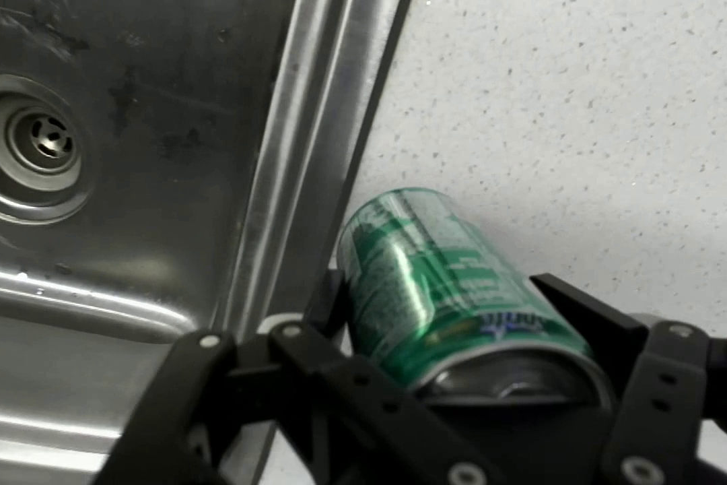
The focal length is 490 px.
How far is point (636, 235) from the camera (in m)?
0.29
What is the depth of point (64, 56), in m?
0.35
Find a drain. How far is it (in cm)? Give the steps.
Pixel: (9, 133)
Edge pixels: (13, 75), (13, 221)
Span in the image = 221 - 75 = 146 px
Physical span ≈ 11.6 cm
Depth = focal length × physical span / span in the image = 490 × 11.6 / 146 = 38.9 cm
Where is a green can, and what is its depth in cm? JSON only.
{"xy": [455, 324], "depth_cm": 11.3}
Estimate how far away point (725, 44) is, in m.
0.24
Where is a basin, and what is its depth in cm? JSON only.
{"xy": [138, 133], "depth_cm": 37.1}
